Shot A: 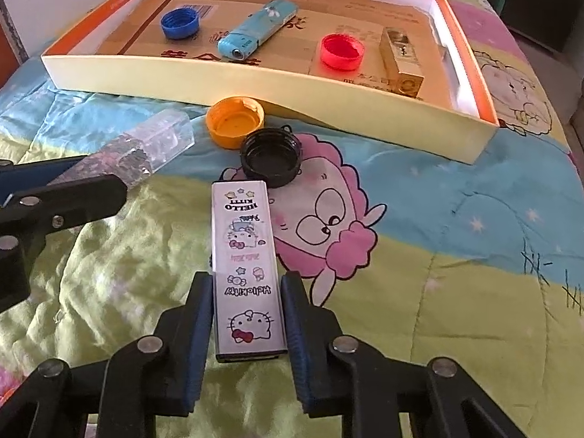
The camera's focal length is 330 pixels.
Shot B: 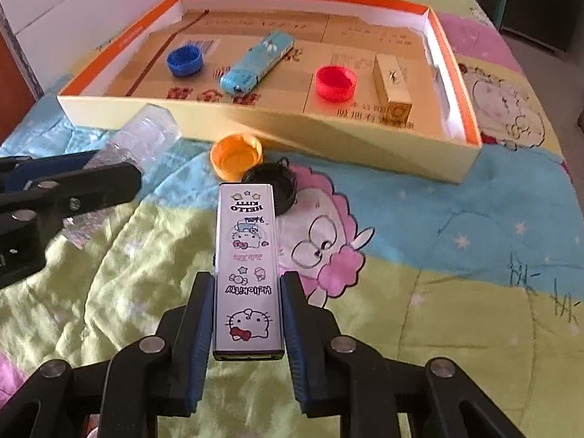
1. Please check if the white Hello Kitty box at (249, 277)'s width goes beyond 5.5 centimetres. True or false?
false
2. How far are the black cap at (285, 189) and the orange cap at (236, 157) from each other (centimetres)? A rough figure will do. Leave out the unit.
4
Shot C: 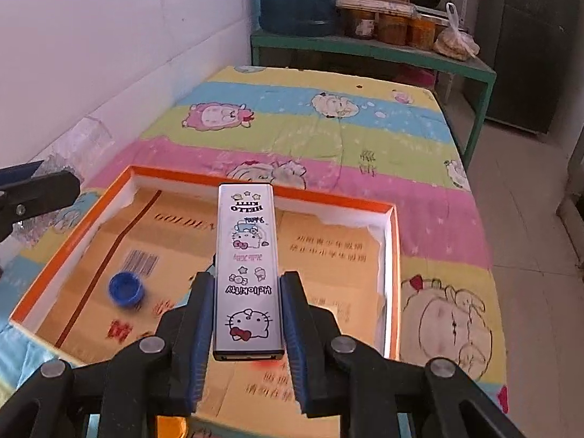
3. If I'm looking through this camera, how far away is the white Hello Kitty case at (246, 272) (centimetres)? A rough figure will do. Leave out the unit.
12
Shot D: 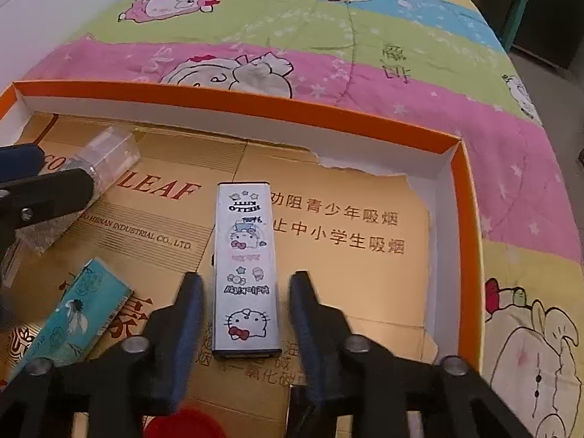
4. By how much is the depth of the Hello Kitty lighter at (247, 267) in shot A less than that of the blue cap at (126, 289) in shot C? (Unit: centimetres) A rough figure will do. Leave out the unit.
14
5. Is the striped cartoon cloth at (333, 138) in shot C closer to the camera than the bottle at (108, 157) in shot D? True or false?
false
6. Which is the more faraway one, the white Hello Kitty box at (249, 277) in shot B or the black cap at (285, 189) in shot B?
black cap
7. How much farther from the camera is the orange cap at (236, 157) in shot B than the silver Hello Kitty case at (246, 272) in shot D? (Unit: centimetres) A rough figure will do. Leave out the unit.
7
